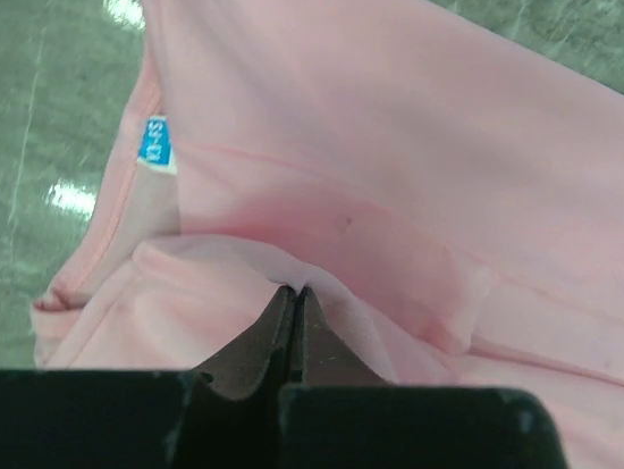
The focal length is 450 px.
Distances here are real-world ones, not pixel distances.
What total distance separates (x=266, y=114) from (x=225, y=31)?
39mm

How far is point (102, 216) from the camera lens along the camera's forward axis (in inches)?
8.35

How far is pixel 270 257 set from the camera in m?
0.205

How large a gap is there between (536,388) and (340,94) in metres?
0.215

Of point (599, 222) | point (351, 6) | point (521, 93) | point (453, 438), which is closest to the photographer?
point (453, 438)

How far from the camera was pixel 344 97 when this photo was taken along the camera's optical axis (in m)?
0.210

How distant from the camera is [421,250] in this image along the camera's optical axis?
23.6cm

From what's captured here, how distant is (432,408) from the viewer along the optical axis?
0.105ft

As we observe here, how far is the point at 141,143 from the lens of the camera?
20.1 cm

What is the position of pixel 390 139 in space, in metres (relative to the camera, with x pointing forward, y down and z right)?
(0.218, -0.046, 0.039)

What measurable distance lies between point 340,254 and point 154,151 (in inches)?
4.04

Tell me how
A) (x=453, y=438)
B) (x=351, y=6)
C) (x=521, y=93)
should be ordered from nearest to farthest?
(x=453, y=438), (x=351, y=6), (x=521, y=93)

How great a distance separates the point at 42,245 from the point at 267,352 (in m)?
0.174

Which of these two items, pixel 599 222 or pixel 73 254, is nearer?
pixel 73 254

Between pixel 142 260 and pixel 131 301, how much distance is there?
0.073 ft

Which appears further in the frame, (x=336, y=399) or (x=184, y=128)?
(x=184, y=128)

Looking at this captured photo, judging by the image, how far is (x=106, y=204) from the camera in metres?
0.210

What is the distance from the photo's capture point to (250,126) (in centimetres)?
20.7

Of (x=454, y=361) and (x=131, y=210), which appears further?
(x=454, y=361)

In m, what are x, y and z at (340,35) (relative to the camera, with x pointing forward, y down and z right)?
(0.202, -0.090, 0.013)

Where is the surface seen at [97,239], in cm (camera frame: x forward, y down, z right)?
(21.5, 0.2, -10.4)

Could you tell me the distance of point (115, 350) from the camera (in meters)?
0.216

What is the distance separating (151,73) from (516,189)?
0.616 feet
